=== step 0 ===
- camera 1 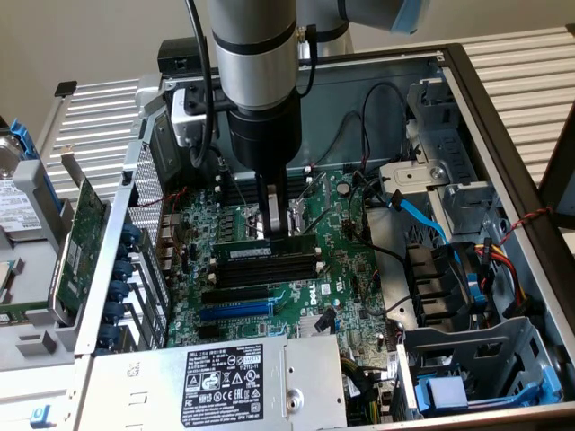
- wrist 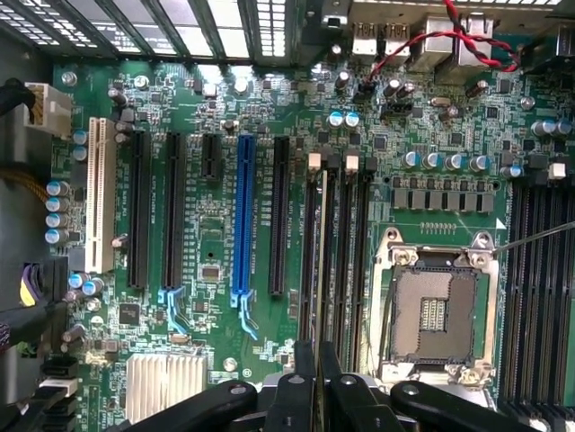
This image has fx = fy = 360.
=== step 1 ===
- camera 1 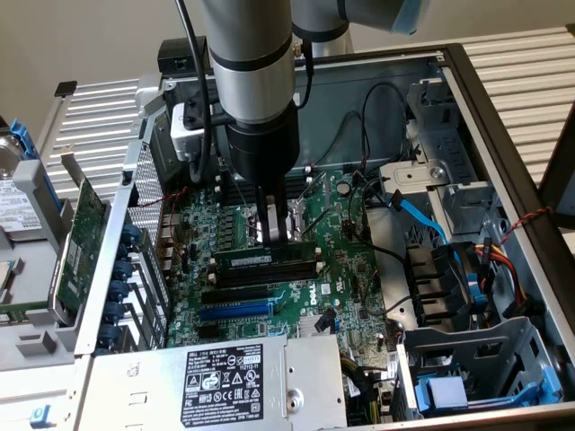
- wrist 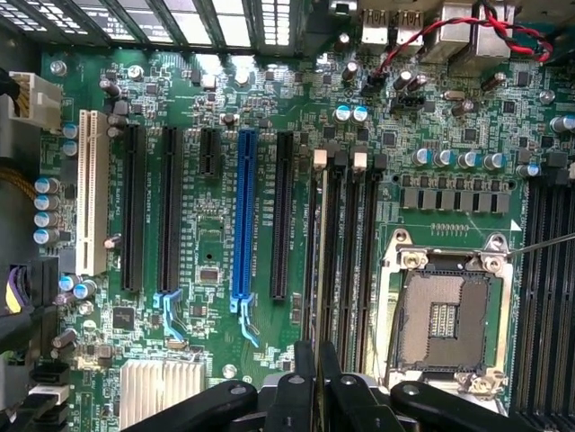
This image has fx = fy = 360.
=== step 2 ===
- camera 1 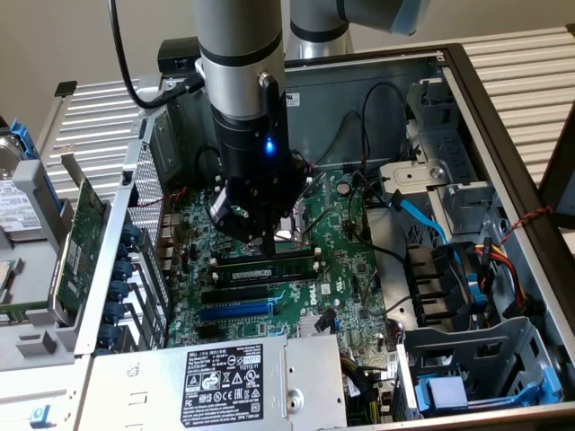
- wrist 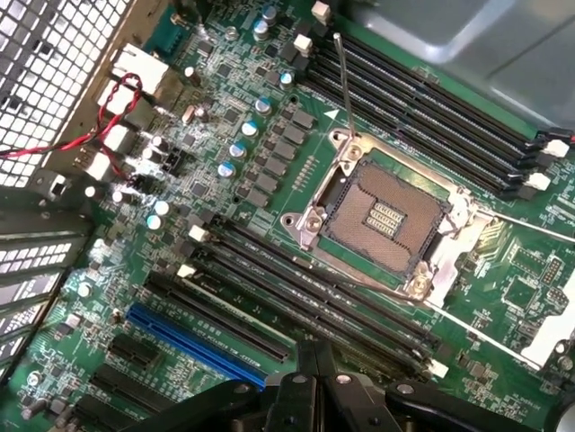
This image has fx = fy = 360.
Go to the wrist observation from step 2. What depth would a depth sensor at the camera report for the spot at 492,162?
201 mm

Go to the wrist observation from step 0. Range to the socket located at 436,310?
213 mm

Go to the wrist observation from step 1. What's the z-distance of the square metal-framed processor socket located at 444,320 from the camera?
202 mm

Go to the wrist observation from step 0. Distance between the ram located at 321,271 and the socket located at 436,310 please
74 mm

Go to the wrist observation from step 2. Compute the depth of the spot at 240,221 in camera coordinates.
204 mm

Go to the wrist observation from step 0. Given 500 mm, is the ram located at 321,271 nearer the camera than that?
yes

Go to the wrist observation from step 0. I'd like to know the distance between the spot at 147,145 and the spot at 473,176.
194 mm

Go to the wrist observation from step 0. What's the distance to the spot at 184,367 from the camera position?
208 mm

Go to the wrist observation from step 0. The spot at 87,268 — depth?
194 mm

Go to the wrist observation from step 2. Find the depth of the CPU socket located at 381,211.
206 mm

